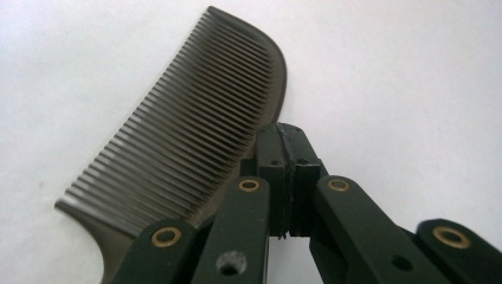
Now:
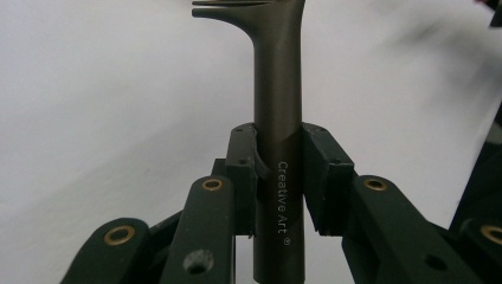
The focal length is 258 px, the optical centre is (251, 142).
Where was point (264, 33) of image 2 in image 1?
moved
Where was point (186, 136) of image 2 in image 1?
[108, 101]
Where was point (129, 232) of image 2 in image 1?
on the gripper
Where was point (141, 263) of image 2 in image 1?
on the gripper
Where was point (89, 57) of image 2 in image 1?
out of view
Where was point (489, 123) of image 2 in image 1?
out of view
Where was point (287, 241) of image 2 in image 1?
moved
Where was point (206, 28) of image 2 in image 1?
out of view
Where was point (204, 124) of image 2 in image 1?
[137, 74]
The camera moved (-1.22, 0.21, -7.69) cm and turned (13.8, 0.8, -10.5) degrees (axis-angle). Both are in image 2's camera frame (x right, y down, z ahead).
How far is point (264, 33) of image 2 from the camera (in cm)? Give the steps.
In image 1: it moved, so can't triangulate
Depth by eye ≈ 9.1 cm
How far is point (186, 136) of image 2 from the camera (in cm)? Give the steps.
In image 1: (108, 101)
Lens distortion: small
Without the rotation = (108, 101) rotated by (-13.8, -0.8, 10.5) degrees = (110, 138)
Shift in x = 110 - 186 = -76 px
Pixels from centre = 110 - 251 = -141 px
Depth = (focal length × move right - pixels from centre × move ahead) / shift = (258 × (-1.22) - (-141) × (-7.69)) / (-76) = (-314.76 - 1084.29) / (-76) = -1399.05 / (-76) = 18.4 cm
